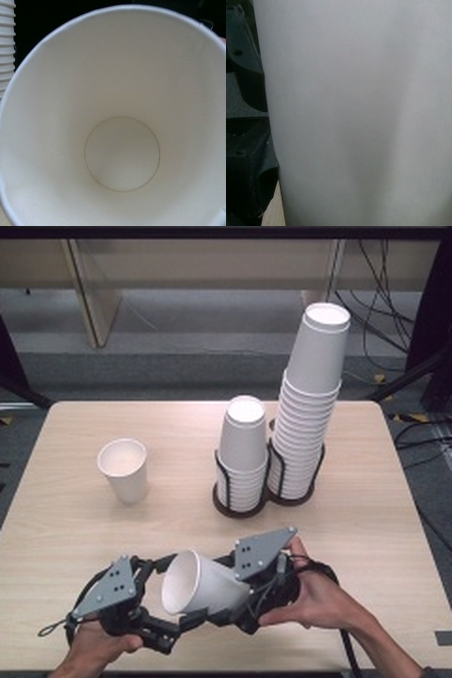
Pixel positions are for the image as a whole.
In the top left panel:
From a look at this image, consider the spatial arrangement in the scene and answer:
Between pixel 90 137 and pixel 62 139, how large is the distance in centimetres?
3.0

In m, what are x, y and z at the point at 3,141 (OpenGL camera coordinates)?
(-0.038, -0.010, -0.067)

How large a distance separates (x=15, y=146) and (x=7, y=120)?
0.035 ft

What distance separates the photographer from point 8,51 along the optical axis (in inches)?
11.85

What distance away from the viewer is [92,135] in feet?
0.425

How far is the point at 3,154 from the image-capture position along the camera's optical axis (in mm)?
67

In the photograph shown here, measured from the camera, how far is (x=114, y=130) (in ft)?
0.418

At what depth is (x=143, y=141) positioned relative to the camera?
0.122m

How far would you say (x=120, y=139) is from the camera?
0.416ft

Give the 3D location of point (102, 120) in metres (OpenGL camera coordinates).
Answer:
(-0.007, -0.005, -0.127)

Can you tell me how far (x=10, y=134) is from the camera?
7.0 centimetres

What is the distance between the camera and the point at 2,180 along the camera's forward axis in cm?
6.2

